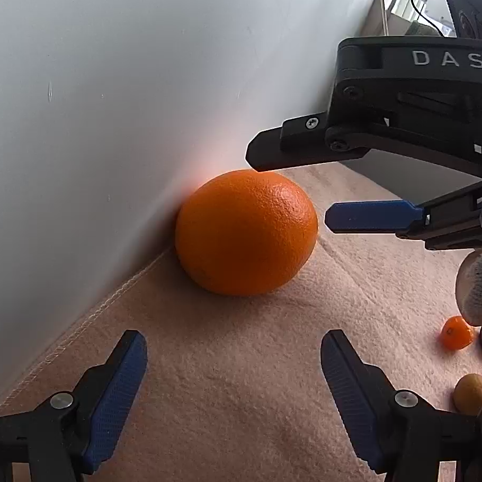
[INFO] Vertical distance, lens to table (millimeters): 120
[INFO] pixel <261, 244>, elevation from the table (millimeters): 34
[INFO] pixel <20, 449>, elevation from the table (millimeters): 31
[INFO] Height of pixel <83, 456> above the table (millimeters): 37
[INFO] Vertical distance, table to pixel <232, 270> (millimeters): 20
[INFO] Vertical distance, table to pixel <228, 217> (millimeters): 39
